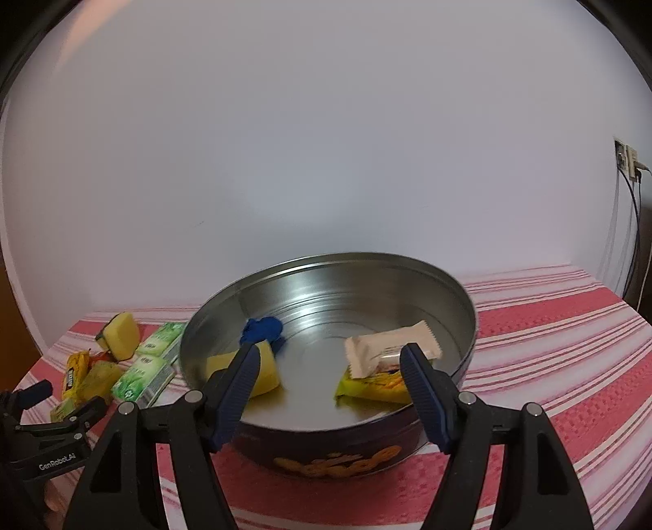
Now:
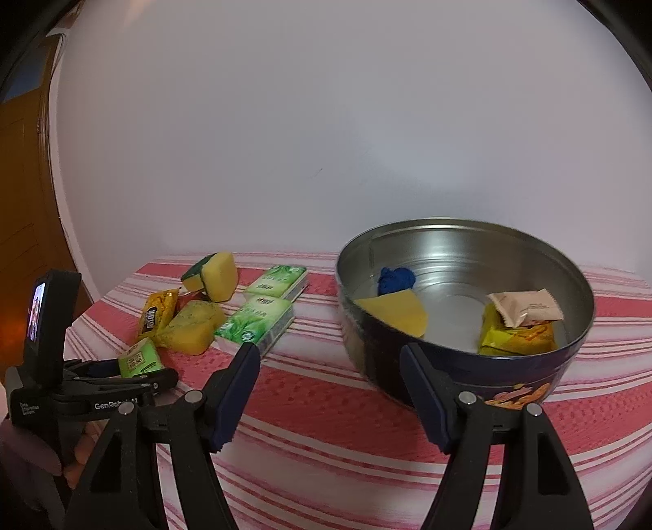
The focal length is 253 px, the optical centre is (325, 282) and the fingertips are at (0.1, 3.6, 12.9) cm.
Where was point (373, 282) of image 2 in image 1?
[240, 334]
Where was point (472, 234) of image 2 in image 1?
[341, 267]
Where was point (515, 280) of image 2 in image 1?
[395, 308]
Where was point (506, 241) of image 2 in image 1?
[379, 266]
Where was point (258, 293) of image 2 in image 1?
[143, 353]
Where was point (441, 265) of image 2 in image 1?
[314, 305]
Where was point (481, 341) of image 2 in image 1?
[339, 391]
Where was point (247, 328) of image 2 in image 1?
[130, 386]
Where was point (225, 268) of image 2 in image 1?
[123, 330]
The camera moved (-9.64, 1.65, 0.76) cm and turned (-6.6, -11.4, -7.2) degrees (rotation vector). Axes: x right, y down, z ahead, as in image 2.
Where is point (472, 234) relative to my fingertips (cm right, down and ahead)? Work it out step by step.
Same point in image 1: (341, 267)
Lens distortion: too large to triangulate
Depth by eye: about 25.7 cm
Right of the camera: about 17.3 cm
Down from the camera: about -5.6 cm
Offset = (right, down, depth) - fingertips = (17.3, -5.6, 25.7) - (0.1, 3.6, 12.9) = (17.2, -9.2, 12.8) cm
Would the fingertips close on that exact spot? no
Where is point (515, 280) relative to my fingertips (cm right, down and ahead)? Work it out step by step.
Same point in image 1: (395, 308)
Lens distortion: too large to triangulate
Depth by eye: about 23.1 cm
Right of the camera: about 22.0 cm
Down from the camera: about -0.2 cm
Offset = (right, down, depth) - fingertips = (22.0, -0.2, 23.1) - (0.1, 3.6, 12.9) = (21.9, -3.8, 10.2) cm
Would the fingertips close on that exact spot? no
